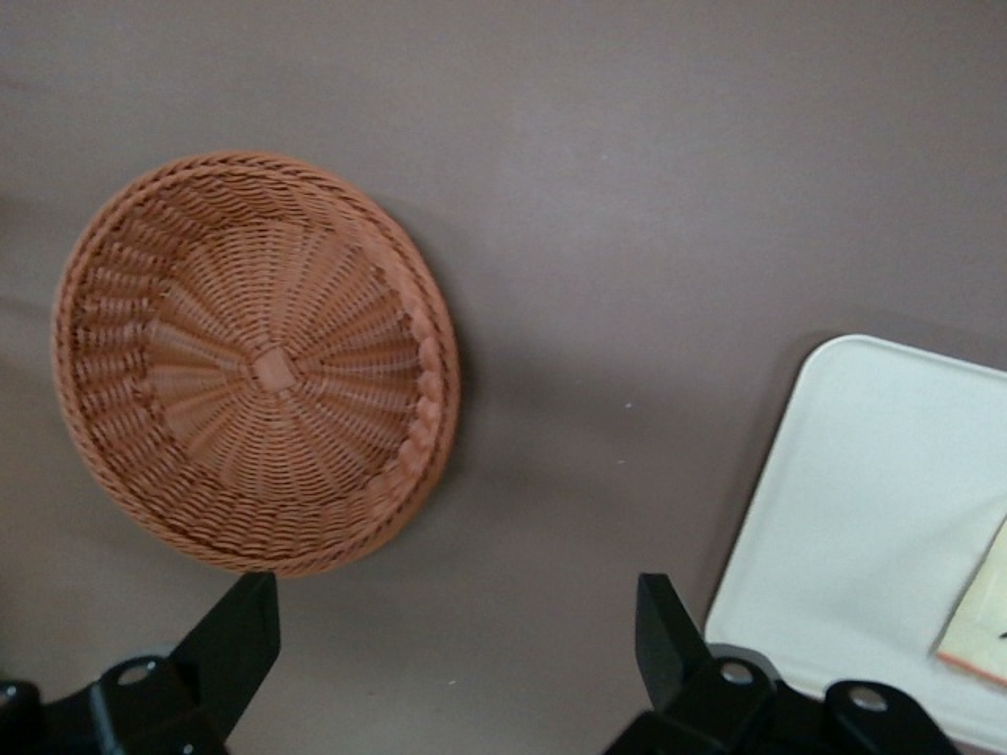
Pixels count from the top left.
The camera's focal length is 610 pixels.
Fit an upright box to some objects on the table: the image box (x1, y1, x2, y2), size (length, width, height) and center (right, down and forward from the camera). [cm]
1. brown wicker basket: [53, 153, 459, 576], [28.2, 27.9, 5.7], [-16.9, -0.6, 43.9] cm

